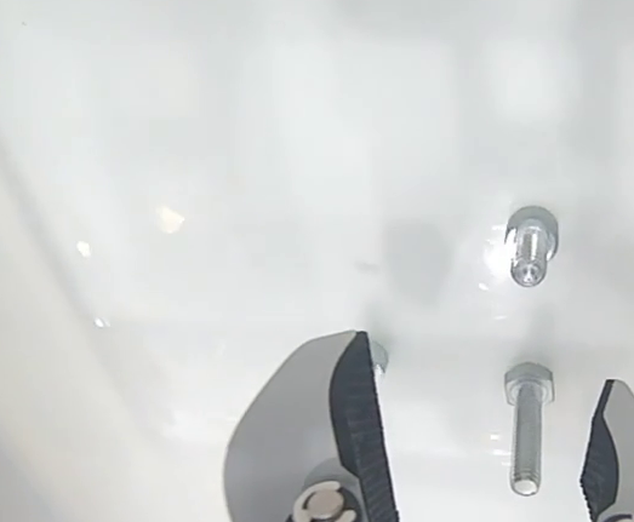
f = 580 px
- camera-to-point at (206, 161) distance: 15.8 cm
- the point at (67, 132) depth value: 16.6 cm
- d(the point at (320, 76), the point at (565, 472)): 13.7 cm
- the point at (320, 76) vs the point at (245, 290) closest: the point at (320, 76)
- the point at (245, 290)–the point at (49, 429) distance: 11.8 cm
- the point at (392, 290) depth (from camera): 15.8 cm
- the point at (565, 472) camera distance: 17.3 cm
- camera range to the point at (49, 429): 24.0 cm
